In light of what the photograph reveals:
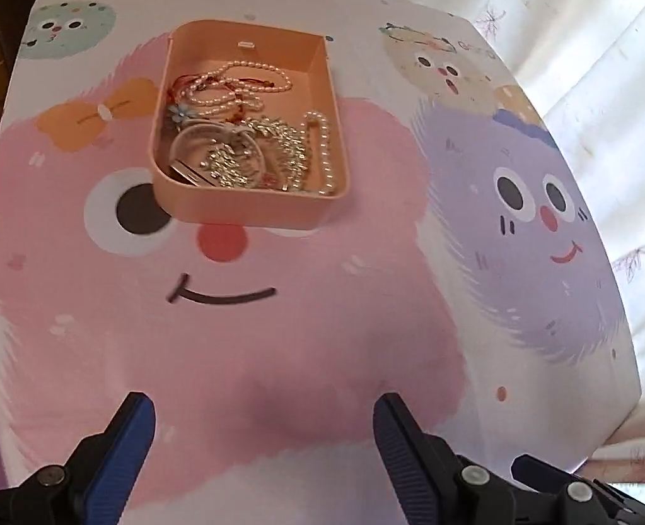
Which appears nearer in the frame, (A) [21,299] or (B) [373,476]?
(A) [21,299]

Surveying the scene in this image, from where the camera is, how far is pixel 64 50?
0.274 metres

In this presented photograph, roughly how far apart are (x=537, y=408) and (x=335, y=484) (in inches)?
8.22

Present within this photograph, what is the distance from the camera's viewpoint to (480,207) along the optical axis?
360 mm

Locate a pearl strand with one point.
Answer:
(238, 82)

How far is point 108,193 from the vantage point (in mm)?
241

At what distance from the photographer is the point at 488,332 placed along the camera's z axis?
0.308 metres

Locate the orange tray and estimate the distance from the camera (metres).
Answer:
(249, 206), 0.243 metres

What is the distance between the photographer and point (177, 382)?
213 mm

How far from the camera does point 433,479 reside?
2.97 inches

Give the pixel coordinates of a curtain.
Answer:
[621,52]

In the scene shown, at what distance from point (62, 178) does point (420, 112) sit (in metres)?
0.345

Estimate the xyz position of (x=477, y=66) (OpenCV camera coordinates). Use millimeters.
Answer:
(237, -289, 491)

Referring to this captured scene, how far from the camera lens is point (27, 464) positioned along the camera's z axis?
159 mm

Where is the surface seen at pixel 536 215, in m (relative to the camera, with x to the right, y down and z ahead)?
(0.247, -0.057, 0.396)

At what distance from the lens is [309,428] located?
23.0cm

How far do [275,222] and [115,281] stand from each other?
116 millimetres

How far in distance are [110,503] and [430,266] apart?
0.283m

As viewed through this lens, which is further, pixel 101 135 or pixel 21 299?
pixel 101 135

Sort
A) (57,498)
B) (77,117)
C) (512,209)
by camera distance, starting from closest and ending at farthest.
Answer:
(57,498), (77,117), (512,209)

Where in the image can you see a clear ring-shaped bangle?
(212, 153)
